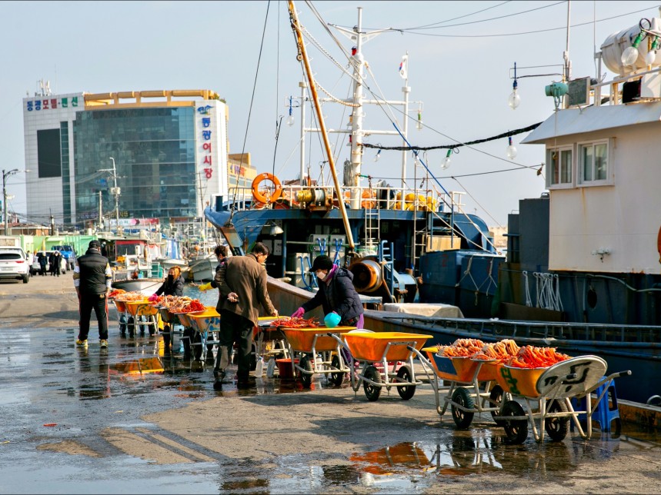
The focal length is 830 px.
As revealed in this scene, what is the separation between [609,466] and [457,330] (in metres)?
5.23

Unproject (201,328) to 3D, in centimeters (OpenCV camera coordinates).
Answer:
(-202, 128, 1308)

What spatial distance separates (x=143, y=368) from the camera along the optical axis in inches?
505

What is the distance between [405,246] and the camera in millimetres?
26355

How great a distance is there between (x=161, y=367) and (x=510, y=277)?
261 inches

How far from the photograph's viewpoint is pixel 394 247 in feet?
87.4

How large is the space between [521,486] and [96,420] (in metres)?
4.47

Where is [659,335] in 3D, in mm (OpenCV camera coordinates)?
(3911, 1049, 9941)

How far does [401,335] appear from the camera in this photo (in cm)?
937

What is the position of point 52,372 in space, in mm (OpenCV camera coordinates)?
(-4140, 1863, 12347)

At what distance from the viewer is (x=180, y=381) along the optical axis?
11.4 meters

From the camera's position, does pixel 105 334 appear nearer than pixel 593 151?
No

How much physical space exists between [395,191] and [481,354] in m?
20.3

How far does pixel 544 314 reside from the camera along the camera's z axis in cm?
1354

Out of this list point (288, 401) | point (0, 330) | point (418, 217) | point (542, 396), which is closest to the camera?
point (542, 396)

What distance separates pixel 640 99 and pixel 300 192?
15.3 metres

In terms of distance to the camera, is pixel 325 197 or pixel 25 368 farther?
pixel 325 197

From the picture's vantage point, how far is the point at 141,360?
547 inches

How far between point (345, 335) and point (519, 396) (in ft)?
8.70

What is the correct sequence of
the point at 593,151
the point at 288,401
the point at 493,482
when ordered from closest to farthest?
1. the point at 493,482
2. the point at 288,401
3. the point at 593,151

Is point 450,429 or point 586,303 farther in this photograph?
point 586,303

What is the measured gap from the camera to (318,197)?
25.3m

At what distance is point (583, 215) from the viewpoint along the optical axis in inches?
476
